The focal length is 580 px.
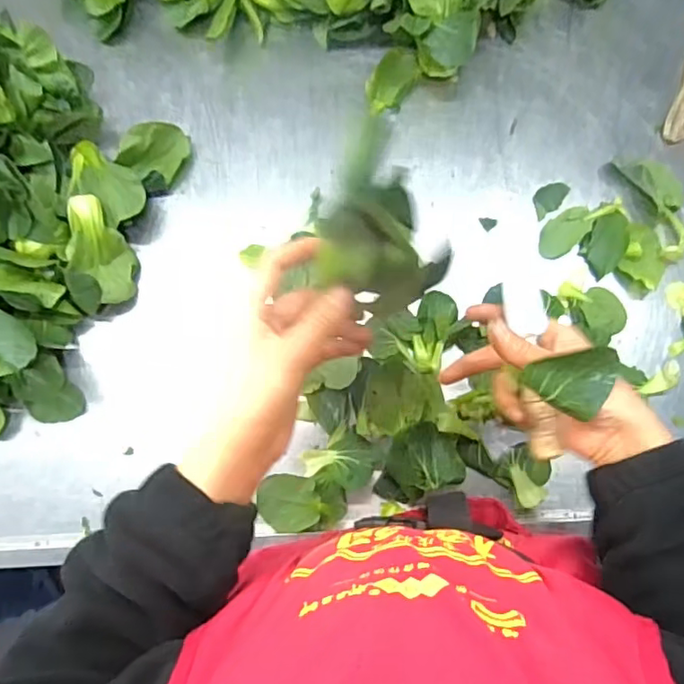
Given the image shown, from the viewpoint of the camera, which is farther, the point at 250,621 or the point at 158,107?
the point at 158,107

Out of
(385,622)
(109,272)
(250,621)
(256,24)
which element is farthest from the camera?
(256,24)

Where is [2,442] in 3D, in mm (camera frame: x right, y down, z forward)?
(-335, 107, 600)

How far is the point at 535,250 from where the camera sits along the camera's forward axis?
61.0cm

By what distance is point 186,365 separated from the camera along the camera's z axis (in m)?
0.626

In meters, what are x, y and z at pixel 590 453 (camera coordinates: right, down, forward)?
(0.185, 0.084, 0.408)

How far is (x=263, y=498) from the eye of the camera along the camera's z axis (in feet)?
1.859

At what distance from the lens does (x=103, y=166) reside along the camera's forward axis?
632mm

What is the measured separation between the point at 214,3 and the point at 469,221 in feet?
1.110

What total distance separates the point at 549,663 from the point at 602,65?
63.1 centimetres

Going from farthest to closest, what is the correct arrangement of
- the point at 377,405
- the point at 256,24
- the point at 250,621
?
the point at 256,24 > the point at 377,405 > the point at 250,621

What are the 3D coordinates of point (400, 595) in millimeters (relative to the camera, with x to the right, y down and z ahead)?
(27, 119, 253)

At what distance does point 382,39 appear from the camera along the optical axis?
26.82 inches

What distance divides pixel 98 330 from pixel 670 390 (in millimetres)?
590

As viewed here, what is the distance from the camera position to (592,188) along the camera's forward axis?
2.031 feet

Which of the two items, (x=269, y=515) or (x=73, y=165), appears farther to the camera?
(x=73, y=165)

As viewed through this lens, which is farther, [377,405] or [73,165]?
[73,165]

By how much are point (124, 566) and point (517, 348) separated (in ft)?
0.947

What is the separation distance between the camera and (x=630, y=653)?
233 mm

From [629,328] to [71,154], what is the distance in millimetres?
586

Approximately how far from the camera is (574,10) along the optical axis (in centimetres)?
67.0

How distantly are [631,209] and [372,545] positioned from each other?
480mm

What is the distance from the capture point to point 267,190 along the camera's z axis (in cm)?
65.0
